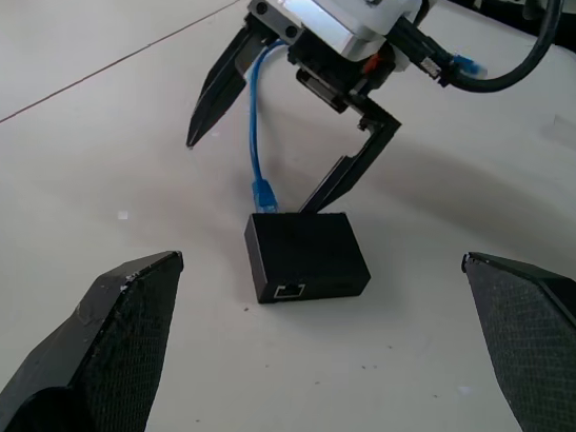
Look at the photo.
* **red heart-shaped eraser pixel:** not in frame
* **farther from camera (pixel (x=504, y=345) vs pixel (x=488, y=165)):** pixel (x=488, y=165)
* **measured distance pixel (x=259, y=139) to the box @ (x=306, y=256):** 11.1 cm
